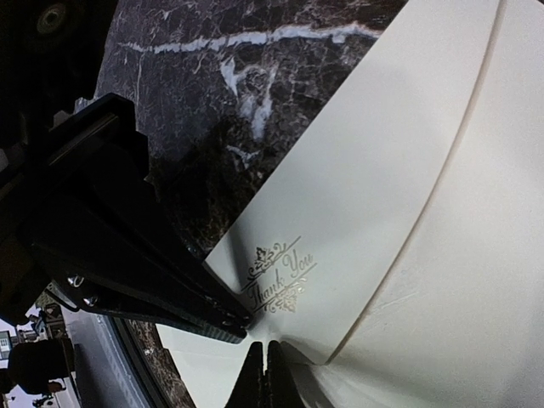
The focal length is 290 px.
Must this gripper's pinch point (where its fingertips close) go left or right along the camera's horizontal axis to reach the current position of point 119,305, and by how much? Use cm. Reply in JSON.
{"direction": "left", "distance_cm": 5.9}

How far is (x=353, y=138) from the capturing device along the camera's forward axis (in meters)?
0.075

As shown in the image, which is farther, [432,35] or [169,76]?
[169,76]

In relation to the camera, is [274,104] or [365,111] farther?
[274,104]

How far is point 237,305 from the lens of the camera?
94mm

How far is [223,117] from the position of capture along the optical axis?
114 mm

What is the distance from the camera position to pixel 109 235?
79mm

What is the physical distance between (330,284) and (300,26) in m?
0.083

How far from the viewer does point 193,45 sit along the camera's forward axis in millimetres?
130

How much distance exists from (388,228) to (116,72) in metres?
0.255

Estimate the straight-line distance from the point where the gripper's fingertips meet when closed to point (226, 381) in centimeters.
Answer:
4.0

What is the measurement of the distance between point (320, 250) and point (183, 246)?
1.73 inches

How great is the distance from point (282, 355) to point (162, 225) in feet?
0.183

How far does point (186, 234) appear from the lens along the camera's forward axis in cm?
13.6

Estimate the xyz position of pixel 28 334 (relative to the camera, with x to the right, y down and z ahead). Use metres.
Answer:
(-2.563, 1.413, 2.229)

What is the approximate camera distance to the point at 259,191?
10.0 centimetres

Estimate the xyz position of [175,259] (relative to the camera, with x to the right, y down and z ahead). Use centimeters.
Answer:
(-2.8, 1.7, 8.8)

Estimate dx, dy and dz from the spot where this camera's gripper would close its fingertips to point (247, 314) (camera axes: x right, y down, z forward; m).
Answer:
(-0.006, -0.014, 0.002)

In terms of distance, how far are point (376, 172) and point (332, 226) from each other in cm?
2.0

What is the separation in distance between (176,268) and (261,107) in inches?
2.43

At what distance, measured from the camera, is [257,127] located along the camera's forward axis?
0.101 m

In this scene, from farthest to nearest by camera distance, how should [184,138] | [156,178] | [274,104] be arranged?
[156,178] → [184,138] → [274,104]

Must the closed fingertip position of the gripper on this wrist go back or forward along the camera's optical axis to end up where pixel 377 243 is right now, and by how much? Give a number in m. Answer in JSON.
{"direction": "back", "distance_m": 0.024}

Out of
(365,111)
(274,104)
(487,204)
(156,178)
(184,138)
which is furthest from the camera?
(156,178)

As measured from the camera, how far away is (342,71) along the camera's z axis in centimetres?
7.6

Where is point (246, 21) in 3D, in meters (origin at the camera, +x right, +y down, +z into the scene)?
(-0.007, -0.075, 0.104)

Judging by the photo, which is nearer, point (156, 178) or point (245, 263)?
point (245, 263)
